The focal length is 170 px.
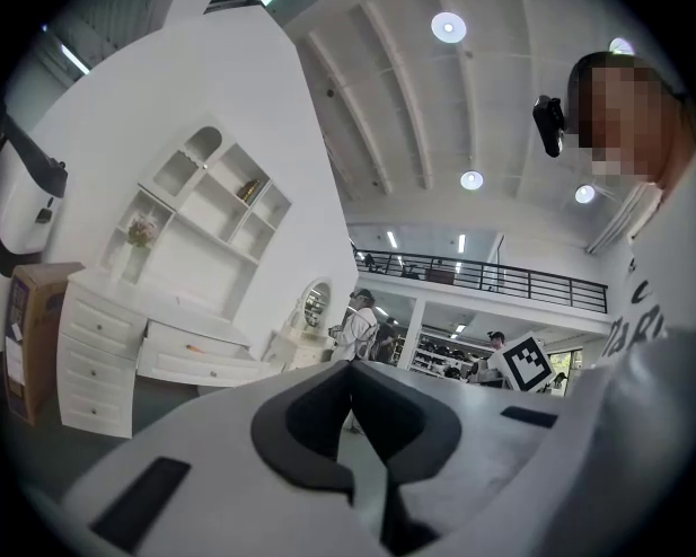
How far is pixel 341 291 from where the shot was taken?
9.109 feet

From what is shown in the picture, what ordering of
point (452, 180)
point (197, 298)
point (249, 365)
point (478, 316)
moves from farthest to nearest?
point (452, 180), point (478, 316), point (197, 298), point (249, 365)

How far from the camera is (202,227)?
34.63 inches

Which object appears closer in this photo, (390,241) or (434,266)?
(434,266)

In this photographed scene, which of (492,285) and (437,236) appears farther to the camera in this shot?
(437,236)

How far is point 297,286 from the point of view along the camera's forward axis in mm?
1982

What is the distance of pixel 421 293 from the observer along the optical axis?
14.180ft

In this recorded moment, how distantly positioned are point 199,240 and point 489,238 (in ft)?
24.350

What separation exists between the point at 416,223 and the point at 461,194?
2.016 meters

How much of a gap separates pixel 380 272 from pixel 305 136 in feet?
14.030

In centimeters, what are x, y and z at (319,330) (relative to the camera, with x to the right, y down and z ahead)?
(-38.8, 72.3, 227.5)

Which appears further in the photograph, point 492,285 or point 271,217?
point 492,285

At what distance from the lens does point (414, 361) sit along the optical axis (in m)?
3.956

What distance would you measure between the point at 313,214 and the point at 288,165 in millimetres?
637

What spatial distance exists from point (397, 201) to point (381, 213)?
0.808 m

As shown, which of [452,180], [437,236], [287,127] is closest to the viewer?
[287,127]

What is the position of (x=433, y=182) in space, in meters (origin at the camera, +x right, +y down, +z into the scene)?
(3.065, -3.469, 5.259)

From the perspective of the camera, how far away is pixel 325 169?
201.7cm

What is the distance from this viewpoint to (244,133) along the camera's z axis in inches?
42.62

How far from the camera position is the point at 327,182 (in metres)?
2.096

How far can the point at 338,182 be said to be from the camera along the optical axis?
238.21 inches

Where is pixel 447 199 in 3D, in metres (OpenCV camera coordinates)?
(3.497, -2.818, 5.202)

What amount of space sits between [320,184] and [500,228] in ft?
18.144
